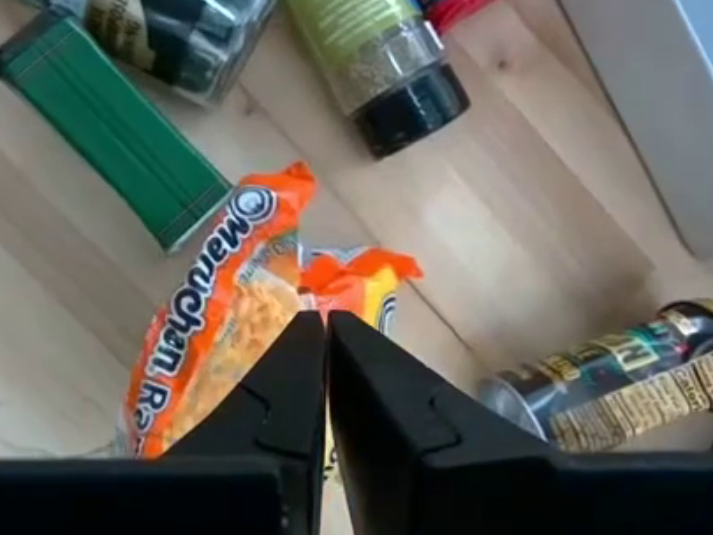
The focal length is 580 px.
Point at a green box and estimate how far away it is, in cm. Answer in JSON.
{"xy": [106, 129], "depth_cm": 17.6}
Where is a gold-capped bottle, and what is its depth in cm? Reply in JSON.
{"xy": [620, 375], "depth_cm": 22.3}
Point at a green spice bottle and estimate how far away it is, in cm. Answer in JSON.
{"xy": [375, 29], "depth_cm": 21.0}
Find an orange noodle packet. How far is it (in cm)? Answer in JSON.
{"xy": [206, 328], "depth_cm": 13.5}
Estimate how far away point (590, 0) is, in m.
0.251
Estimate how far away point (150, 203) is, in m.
0.179
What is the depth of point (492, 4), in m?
0.260
